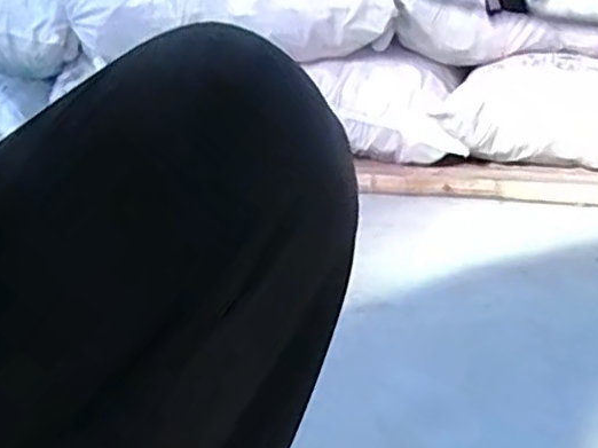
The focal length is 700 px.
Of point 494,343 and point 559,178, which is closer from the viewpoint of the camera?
point 494,343

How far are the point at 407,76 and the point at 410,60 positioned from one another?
4.5 cm

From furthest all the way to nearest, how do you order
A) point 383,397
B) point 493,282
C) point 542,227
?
point 542,227 → point 493,282 → point 383,397

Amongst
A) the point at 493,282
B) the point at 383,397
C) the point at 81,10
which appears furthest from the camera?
the point at 81,10

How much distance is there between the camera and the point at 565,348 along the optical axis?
103.5 centimetres

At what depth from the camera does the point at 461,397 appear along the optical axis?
2.938 ft

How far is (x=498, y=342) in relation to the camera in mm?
1067

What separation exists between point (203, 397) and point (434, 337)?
741 millimetres

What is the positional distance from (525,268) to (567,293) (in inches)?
5.33

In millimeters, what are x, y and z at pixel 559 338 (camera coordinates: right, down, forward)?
(408, 179, 1070)

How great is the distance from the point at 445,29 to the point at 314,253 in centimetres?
166.8

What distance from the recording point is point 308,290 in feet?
1.229

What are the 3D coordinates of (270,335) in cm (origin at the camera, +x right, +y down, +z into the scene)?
(-1.6, 6.2, 38.5)

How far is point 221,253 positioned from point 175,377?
0.076 metres

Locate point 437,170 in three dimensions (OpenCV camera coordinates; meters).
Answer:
(0.365, -0.142, 1.839)

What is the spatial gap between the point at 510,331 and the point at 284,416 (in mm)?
803

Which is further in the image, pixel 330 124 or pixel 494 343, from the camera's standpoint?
pixel 494 343

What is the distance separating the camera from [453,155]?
1.815 metres

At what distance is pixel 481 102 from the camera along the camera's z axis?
186.6 centimetres

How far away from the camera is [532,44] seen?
185.2cm

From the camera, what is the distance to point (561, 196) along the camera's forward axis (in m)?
1.740

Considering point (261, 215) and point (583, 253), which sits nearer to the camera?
point (261, 215)

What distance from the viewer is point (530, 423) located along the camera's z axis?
84.4 cm
